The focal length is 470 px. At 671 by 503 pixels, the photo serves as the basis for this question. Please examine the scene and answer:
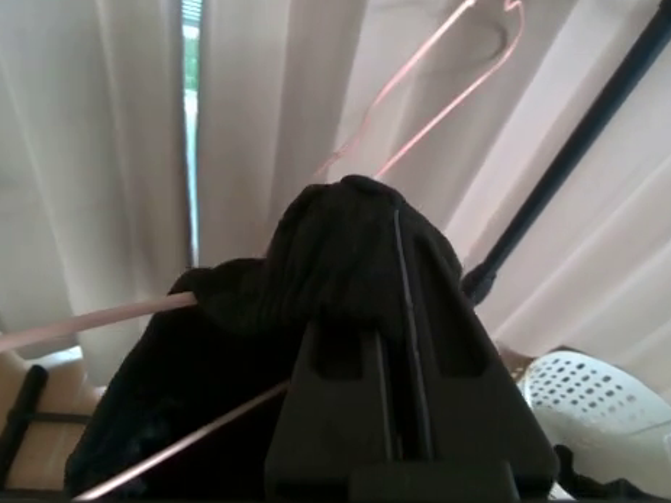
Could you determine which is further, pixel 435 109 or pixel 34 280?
pixel 34 280

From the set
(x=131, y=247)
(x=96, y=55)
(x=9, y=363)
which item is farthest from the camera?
(x=9, y=363)

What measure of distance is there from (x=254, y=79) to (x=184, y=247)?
380 mm

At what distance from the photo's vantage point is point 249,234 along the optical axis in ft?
2.644

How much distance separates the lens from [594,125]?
364 mm

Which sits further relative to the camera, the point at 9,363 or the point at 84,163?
the point at 9,363

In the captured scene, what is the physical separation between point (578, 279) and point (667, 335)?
11.41 inches

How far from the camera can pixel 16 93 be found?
22.12 inches

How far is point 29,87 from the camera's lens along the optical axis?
552 mm

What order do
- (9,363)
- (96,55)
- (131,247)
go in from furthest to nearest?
(9,363), (131,247), (96,55)

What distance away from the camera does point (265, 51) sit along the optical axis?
529 mm

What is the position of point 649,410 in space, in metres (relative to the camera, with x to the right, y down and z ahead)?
(0.719, 0.364, 1.032)

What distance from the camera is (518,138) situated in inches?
23.31

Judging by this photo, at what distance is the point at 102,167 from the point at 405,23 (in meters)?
0.447

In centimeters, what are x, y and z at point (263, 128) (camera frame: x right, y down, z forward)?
(-9.5, -16.3, 61.9)

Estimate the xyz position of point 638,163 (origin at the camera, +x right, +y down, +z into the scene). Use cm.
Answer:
(40.2, -11.7, 60.2)

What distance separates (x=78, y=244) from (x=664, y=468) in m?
1.268

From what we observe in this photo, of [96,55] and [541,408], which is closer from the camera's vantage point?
[96,55]

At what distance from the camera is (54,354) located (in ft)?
3.536

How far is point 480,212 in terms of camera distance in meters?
0.702

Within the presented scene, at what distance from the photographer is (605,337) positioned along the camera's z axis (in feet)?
3.152

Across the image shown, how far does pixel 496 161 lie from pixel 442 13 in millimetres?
217

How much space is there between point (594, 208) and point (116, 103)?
670 millimetres
